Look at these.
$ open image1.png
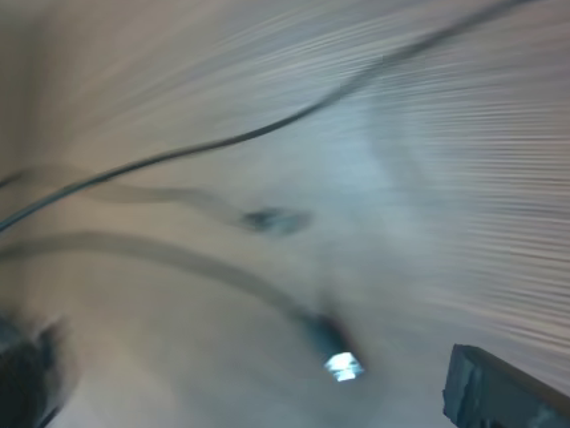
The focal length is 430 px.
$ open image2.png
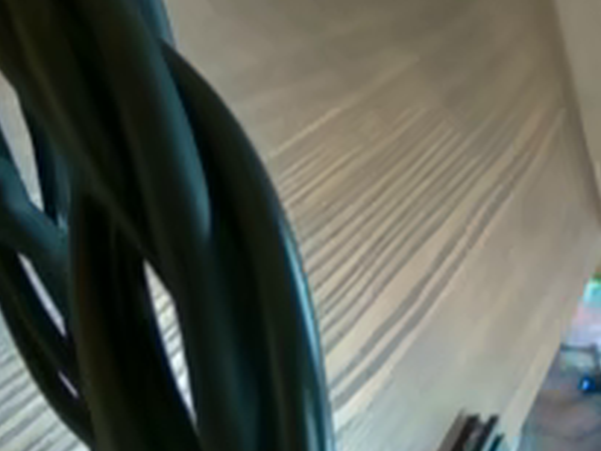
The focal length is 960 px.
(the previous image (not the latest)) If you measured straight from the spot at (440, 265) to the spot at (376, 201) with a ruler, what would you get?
~1.9 inches
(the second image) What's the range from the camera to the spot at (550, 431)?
~103.9 inches
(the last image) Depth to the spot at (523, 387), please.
~27.3 inches
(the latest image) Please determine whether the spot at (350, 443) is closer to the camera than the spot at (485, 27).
yep
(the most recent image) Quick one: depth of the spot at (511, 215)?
~28.1 inches
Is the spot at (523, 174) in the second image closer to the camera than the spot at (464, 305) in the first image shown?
nope
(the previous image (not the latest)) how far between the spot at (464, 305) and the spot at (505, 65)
~4.2 inches
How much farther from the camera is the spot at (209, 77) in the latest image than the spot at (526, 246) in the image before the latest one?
9.0 inches
